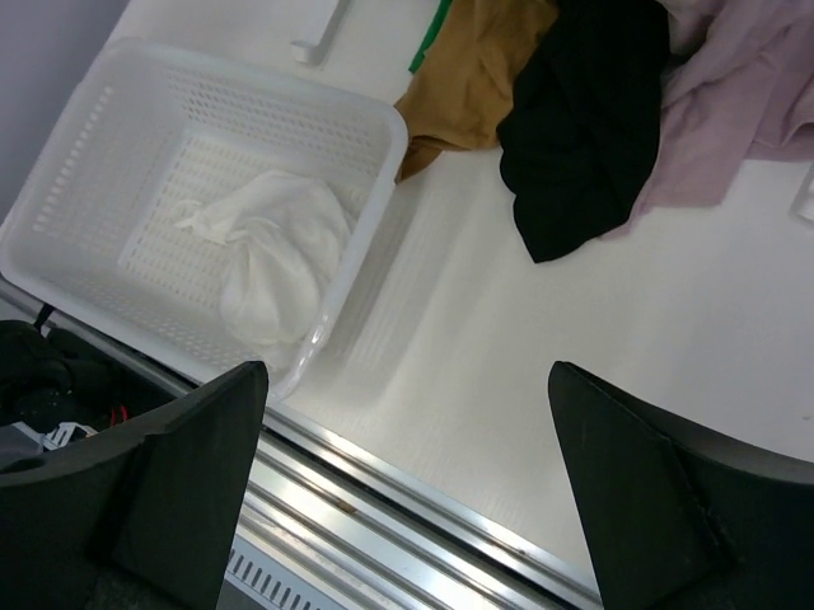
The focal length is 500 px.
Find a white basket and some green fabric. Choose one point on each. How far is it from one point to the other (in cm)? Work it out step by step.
White basket: at (165, 126), depth: about 55.7 cm
Green fabric: at (434, 32), depth: about 51.9 cm
Difference in the image plane: about 31.3 cm
Depth difference = 55.7 - 51.9 = 3.8 cm
Total distance = sqrt(difference in the image plane^2 + depth difference^2) = sqrt(31.3^2 + 3.8^2) = 31.5 cm
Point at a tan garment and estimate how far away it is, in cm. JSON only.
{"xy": [455, 101], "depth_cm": 47.4}
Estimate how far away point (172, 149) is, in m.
0.57
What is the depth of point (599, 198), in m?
0.43
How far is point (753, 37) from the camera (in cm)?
37.8
